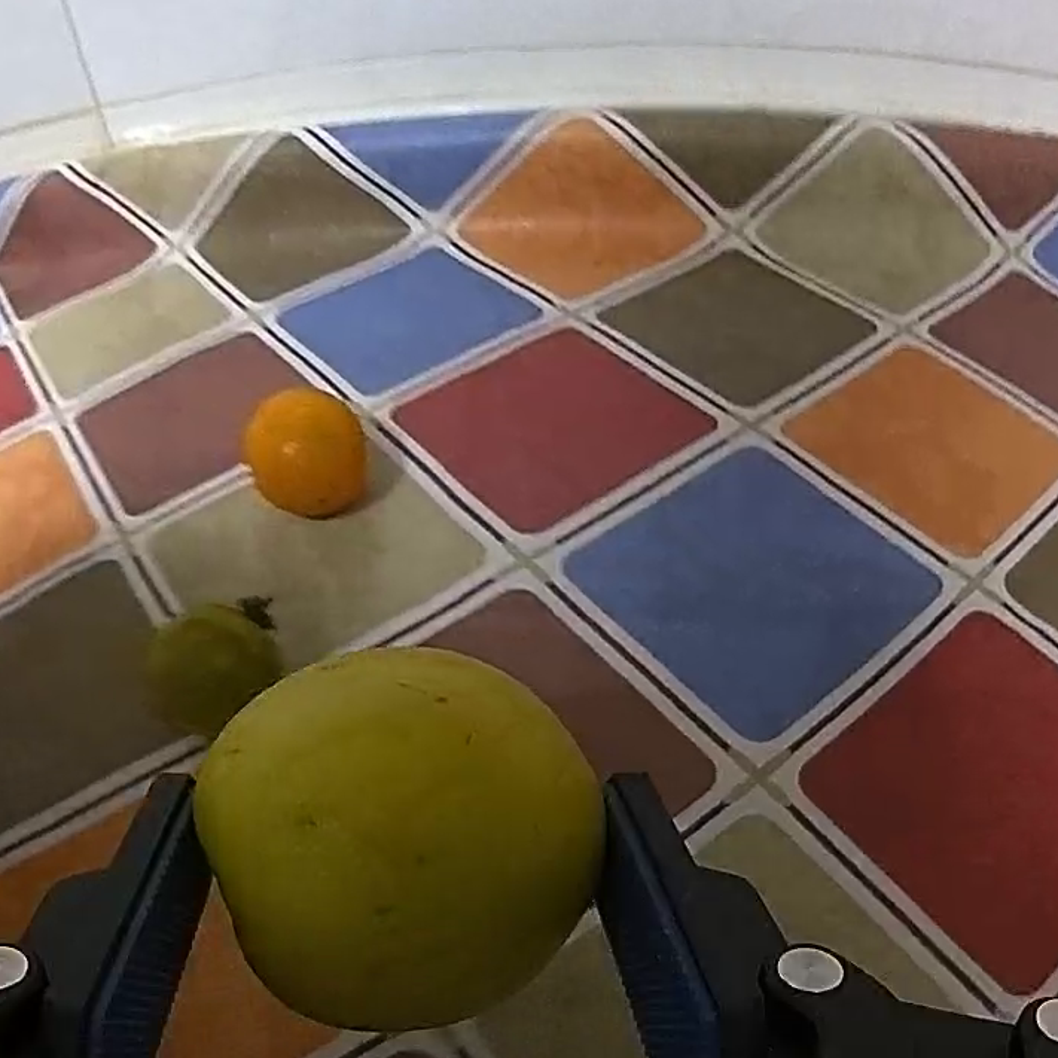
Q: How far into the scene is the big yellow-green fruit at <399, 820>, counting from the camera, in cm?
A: 9.2
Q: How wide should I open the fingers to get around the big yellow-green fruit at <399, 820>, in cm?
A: 4.5
